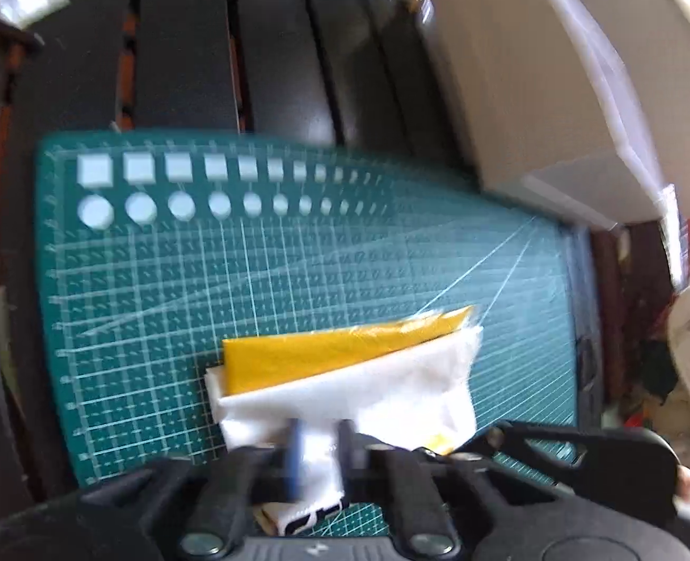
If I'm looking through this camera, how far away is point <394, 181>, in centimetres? 23.4 centimetres
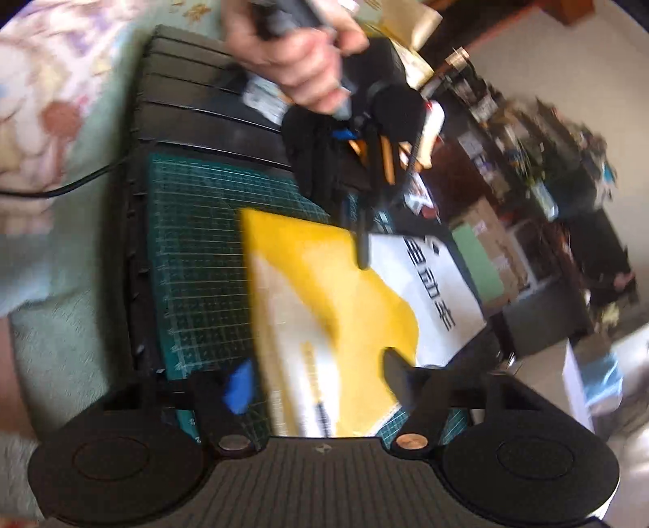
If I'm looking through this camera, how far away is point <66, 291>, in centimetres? 13.9 centimetres
